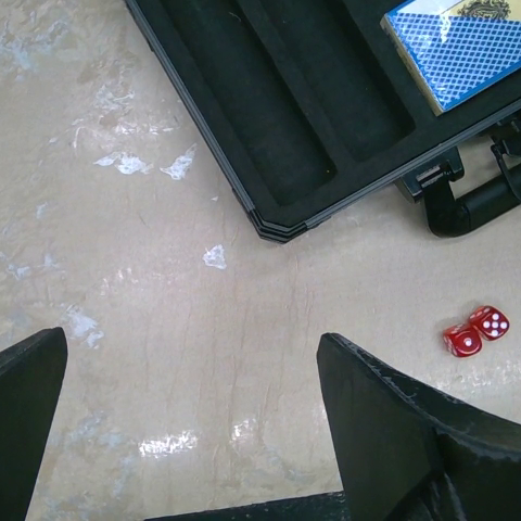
Operator: Is the red dice near x=491, y=322 leftwards compared to the claw? Reply YES or NO.
Robot: NO
Operator: Along the gripper's pointing direction, would the red dice near x=491, y=322 lie beyond a 21 cm advance? Reply YES or NO.
Robot: NO
